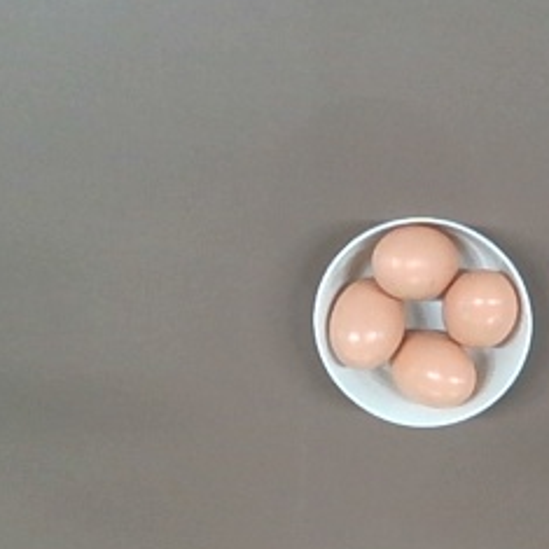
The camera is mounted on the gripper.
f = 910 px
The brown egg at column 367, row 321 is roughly 4.0 cm across.
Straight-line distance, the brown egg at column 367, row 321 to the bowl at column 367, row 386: 4.4 cm.
